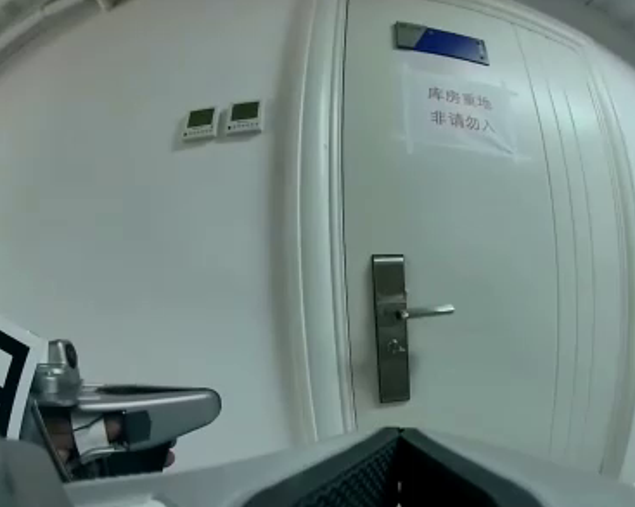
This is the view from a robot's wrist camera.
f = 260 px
depth from camera for the door at (x=504, y=253)
Tell me briefly.

The depth is 51.9 cm.

Tell me the distance from the viewpoint to the surface at (x=293, y=192). Tell me briefly.

Estimated at 56.6 cm.

Compute the norm of the vector from the surface at (x=327, y=224) to the door at (x=504, y=253). Tell me briefly.

Around 42.2 cm, point to point.

I'm wondering how far the surface at (x=206, y=113) is from the surface at (x=367, y=66). Tell me briefly.

It comes to 40.4 cm.

From where the camera sits, does the surface at (x=386, y=293) lie nearer than the surface at (x=206, y=113)? Yes or no?

yes

Which sits further from the lens, the surface at (x=301, y=390) or the surface at (x=367, y=66)? Tell me briefly.

The surface at (x=367, y=66), I'd say.

Camera distance of the surface at (x=286, y=288)? Tell me briefly.

About 55.2 cm from the camera.

Estimate depth: the surface at (x=327, y=224). Tell me briefly.

Its depth is about 56.1 cm.

